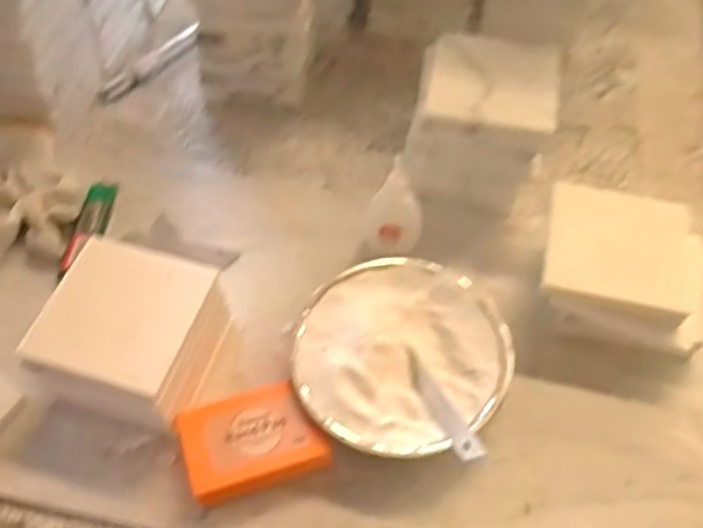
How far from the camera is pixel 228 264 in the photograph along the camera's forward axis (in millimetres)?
587

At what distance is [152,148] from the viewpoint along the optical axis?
0.676m

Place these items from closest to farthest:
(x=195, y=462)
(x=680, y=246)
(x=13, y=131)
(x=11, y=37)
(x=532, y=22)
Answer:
(x=195, y=462) < (x=680, y=246) < (x=11, y=37) < (x=13, y=131) < (x=532, y=22)

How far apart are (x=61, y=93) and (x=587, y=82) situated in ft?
1.690

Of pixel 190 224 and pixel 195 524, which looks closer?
pixel 195 524

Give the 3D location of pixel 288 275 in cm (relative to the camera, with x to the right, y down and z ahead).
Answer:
(-5.2, 1.0, 58.5)

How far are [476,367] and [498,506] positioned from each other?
0.093m

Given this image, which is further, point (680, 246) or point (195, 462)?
point (680, 246)

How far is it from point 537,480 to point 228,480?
0.686ft

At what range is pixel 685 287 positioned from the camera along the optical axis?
1.688 feet

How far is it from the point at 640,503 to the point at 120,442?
0.359 m

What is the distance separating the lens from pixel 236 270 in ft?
1.915

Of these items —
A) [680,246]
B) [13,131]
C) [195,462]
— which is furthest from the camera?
[13,131]

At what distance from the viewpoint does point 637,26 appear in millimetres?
792

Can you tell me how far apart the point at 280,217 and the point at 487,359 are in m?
0.225

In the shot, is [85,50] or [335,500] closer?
[335,500]

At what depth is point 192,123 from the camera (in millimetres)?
701

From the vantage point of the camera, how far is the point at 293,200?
2.085 feet

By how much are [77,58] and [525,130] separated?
16.75 inches

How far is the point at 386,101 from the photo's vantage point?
738 millimetres

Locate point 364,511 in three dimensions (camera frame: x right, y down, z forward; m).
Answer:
(0.008, 0.164, 0.474)

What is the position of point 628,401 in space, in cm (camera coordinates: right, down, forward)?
(20.4, 10.1, 52.5)

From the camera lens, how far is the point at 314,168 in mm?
661
